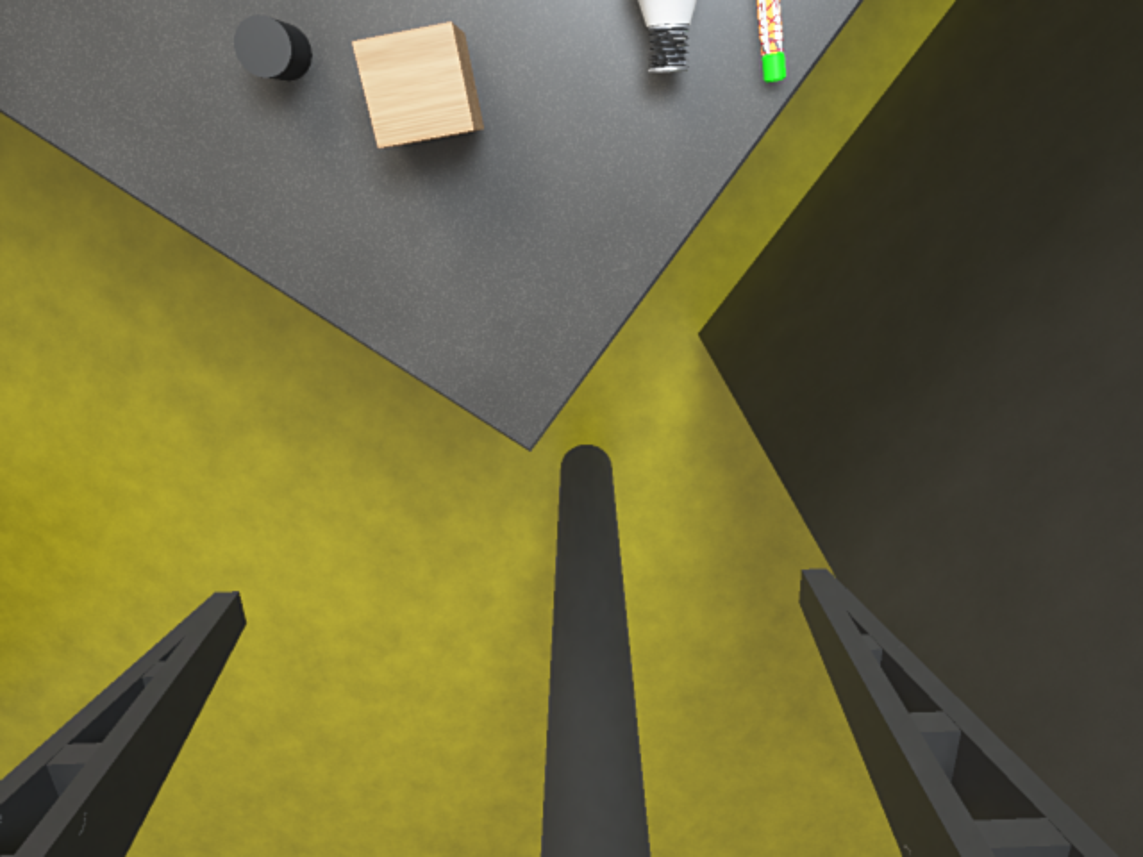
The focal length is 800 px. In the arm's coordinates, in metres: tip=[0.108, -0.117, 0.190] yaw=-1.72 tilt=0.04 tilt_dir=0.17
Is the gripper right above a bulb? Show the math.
Bulb: pixel (667, 33)
Spot straight below the gripper: (558, 283)
Gap right in the image ≈ 0.048 m
Gap up in the image ≈ 0.101 m
Image right, in the arm's axes = (cos(yaw), sin(yaw)) = (cos(-1.72), sin(-1.72)) = (-0.149, -0.989)
Image up, in the arm's axes = (-sin(yaw), cos(yaw)) = (0.989, -0.149)
Move = gap right × image right + gap up × image up = 0.048 × (-0.149, -0.989) + 0.101 × (0.989, -0.149) = (0.093, -0.063) m
Goal = tip + move = (0.108, -0.117) + (0.093, -0.063) = (0.201, -0.180) m
Distance to move = √(0.093² + (-0.063)²) = 0.112 m
Lined up (within 0.02 m)? 0.112 ≥ 0.02, so no
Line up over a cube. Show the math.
Cube: pixel (418, 84)
Spot straight below the gripper: (558, 283)
Gap right in the image ≈ -0.048 m
Gap up in the image ≈ 0.086 m
Image right, in the arm's axes = (cos(yaw), sin(yaw)) = (cos(-1.72), sin(-1.72)) = (-0.149, -0.989)
Image up, in the arm's axes = (-sin(yaw), cos(yaw)) = (0.989, -0.149)
Move = gap right × image right + gap up × image up = -0.048 × (-0.149, -0.989) + 0.086 × (0.989, -0.149) = (0.092, 0.035) m
Goal = tip + move = (0.108, -0.117) + (0.092, 0.035) = (0.200, -0.082) m
Distance to move = √(0.092² + 0.035²) = 0.098 m
Lined up before moving (within 0.02 m)? 0.098 ≥ 0.02, so no
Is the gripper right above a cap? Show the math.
Cap: pixel (272, 49)
Spot straight below the gripper: (558, 283)
Gap right in the image ≈ -0.106 m
Gap up in the image ≈ 0.102 m
Image right, in the arm's axes = (cos(yaw), sin(yaw)) = (cos(-1.72), sin(-1.72)) = (-0.149, -0.989)
Image up, in the arm's axes = (-sin(yaw), cos(yaw)) = (0.989, -0.149)
Move = gap right × image right + gap up × image up = -0.106 × (-0.149, -0.989) + 0.102 × (0.989, -0.149) = (0.117, 0.090) m
Goal = tip + move = (0.108, -0.117) + (0.117, 0.090) = (0.225, -0.027) m
Distance to move = √(0.117² + 0.090²) = 0.148 m
Lined up (within 0.02 m)? 0.148 ≥ 0.02, so no
